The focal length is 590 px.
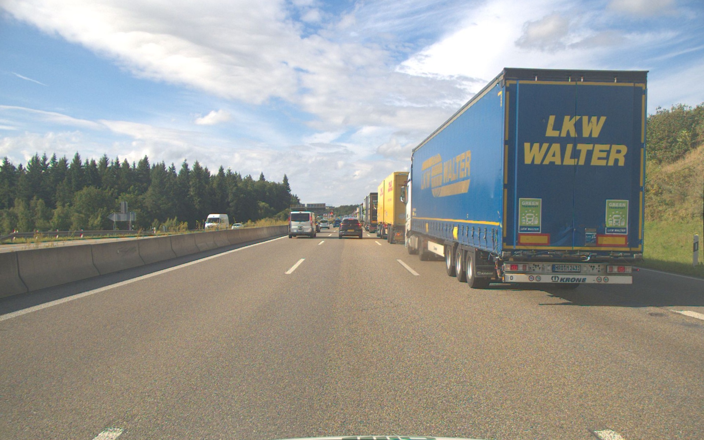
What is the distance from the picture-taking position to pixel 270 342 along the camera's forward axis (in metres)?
7.31

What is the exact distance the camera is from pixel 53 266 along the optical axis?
13.4 meters

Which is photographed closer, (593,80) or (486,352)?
(486,352)

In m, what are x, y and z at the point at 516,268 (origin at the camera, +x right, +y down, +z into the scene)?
(2.84, 0.89, 10.63)

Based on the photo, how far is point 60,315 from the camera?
31.1ft

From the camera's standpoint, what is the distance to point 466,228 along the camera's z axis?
13525mm

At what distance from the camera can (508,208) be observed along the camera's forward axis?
10.4 meters

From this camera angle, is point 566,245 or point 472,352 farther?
point 566,245

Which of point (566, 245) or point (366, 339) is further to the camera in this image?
point (566, 245)

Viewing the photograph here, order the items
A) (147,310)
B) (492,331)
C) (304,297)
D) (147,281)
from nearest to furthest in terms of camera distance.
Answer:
1. (492,331)
2. (147,310)
3. (304,297)
4. (147,281)

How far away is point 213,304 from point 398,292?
3769 mm

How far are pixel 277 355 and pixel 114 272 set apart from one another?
11.4 meters

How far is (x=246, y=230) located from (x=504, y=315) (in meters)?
31.2

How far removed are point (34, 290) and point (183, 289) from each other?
297cm

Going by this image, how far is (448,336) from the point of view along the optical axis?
7.67 meters

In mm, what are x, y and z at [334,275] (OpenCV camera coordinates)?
(-633, 1509, 15898)

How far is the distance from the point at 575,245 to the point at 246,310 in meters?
5.81

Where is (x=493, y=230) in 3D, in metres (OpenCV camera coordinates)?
(2.50, 0.24, 10.91)

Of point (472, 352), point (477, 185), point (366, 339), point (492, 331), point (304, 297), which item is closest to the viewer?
point (472, 352)

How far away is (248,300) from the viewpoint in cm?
1113

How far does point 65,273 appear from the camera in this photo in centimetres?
1381

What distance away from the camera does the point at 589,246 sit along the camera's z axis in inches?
408

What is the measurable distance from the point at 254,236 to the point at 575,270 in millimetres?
32831
